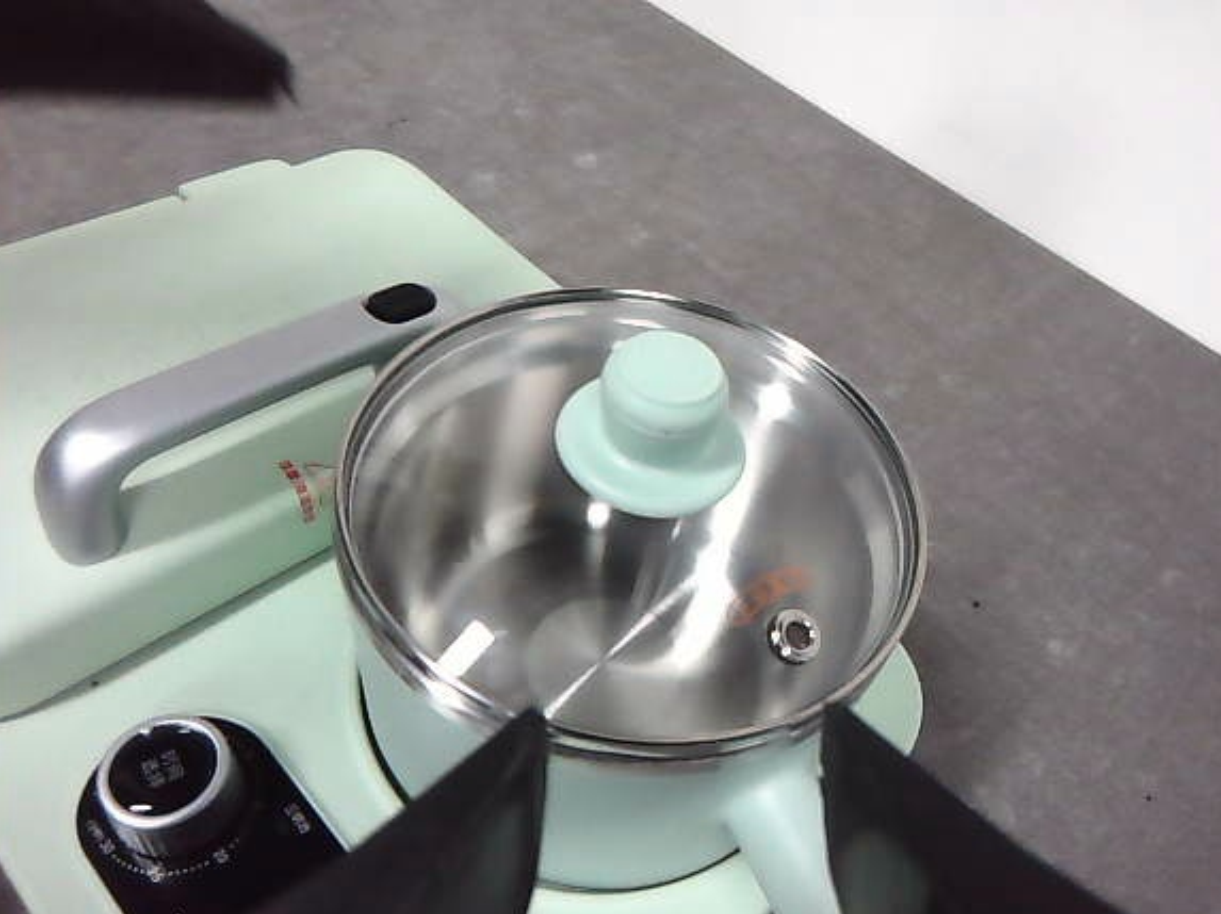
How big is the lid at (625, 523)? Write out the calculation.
Actual size ≈ 15.6 cm
Endpoints: (339, 505), (924, 542)
Apparent size = sqrt((924 - 339)^2 + (542 - 505)^2) = 586 px
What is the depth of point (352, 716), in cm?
29.9
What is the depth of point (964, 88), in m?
0.64
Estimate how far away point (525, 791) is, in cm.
10.7
